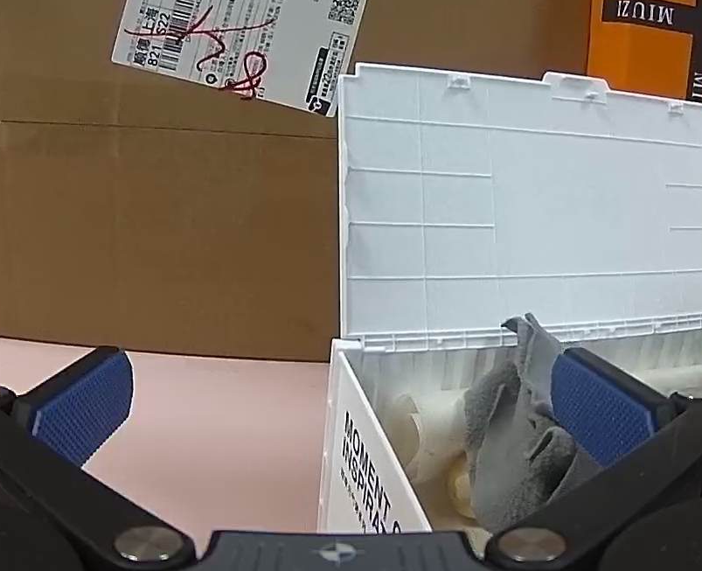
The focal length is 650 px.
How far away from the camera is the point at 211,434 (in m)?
0.331

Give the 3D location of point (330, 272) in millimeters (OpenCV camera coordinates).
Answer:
(-12, -8, 386)

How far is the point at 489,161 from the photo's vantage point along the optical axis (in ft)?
0.796

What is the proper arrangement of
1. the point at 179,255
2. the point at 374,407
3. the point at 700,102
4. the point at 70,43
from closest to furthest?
the point at 374,407 → the point at 700,102 → the point at 70,43 → the point at 179,255

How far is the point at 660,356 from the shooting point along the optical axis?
256mm

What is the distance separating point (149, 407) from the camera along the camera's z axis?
1.128 feet

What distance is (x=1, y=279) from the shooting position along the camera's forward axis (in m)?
0.367

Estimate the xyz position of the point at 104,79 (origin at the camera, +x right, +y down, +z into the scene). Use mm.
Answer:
(-136, -111, 330)

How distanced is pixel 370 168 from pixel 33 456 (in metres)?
0.173

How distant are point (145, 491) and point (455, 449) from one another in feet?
0.479

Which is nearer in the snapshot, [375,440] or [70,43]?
[375,440]

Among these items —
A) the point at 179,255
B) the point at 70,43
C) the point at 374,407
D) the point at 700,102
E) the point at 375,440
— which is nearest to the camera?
the point at 375,440

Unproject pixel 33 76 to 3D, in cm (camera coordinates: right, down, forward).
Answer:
(-17.9, -11.3, 32.4)

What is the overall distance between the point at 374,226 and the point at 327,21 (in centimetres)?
16.0

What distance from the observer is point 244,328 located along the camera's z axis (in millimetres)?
397

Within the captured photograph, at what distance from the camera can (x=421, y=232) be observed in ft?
0.768

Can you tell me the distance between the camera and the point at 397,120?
0.234 m

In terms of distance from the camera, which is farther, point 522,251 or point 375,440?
point 522,251

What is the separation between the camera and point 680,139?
267mm

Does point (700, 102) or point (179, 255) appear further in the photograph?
point (179, 255)

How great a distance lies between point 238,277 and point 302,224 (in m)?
0.050

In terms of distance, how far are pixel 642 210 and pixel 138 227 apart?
26.8 cm

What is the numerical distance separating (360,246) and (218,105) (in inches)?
6.31
